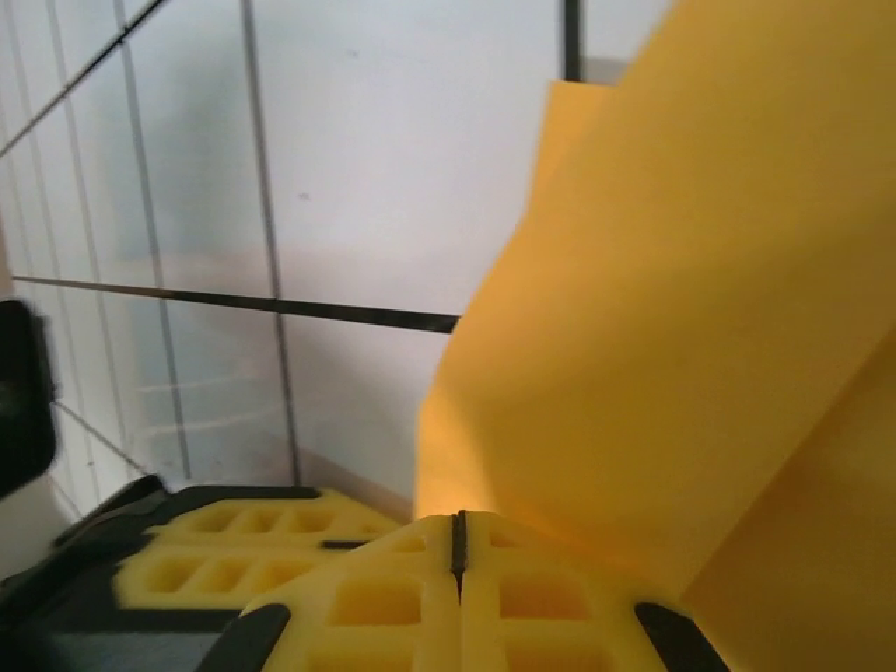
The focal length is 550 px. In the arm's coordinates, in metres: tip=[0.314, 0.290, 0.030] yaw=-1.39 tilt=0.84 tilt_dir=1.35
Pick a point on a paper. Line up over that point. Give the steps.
Paper: pixel (686, 310)
Spot straight below the gripper: (527, 509)
Gap right in the picture ≈ 0.031 m
Gap up in the picture ≈ 0.041 m
Picture right, in the arm's axes = (cos(yaw), sin(yaw)) = (cos(-1.39), sin(-1.39)) = (0.180, -0.984)
Picture up, in the arm's axes = (-sin(yaw), cos(yaw)) = (0.984, 0.180)
Move = gap right × picture right + gap up × picture up = 0.031 × (0.180, -0.984) + 0.041 × (0.984, 0.180) = (0.046, -0.023) m
Target = tip + move = (0.314, 0.290) + (0.046, -0.023) = (0.360, 0.267) m
Length of the move = √(0.046² + (-0.023)²) = 0.051 m
Already lined up (within 0.02 m)? 0.051 ≥ 0.02, so no
